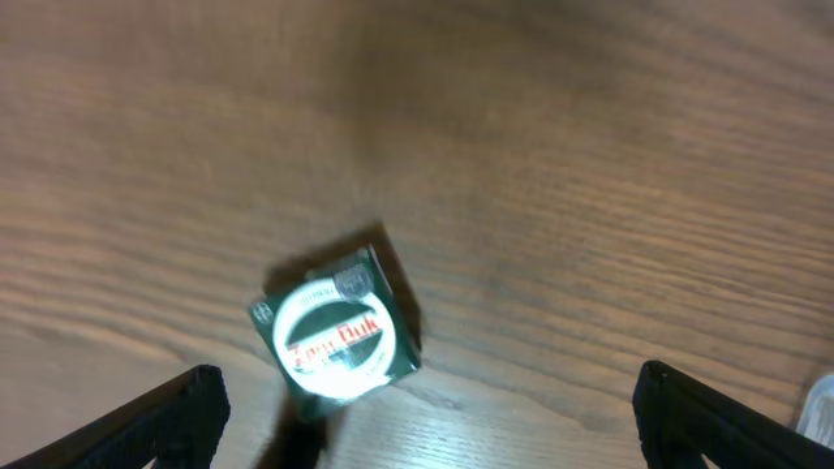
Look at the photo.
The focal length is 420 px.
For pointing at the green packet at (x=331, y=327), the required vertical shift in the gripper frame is down.
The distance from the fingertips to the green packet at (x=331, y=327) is 0.107 metres.
